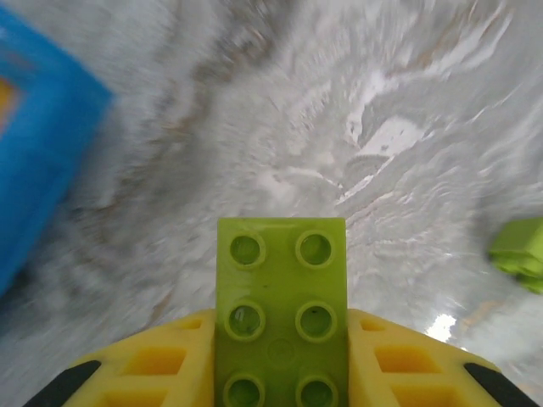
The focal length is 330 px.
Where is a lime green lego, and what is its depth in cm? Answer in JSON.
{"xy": [282, 351], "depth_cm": 7.8}
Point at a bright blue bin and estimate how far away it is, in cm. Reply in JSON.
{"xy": [49, 129], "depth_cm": 13.9}
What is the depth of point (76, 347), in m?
0.171
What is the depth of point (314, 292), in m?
0.079
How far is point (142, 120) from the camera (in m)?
0.190
